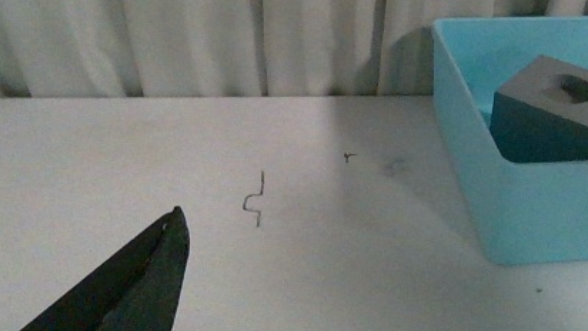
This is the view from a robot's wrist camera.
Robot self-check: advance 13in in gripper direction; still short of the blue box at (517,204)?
no
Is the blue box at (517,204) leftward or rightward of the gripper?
right
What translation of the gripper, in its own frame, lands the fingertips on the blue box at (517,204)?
4.0in to the right, 7.3in down and 8.7in forward
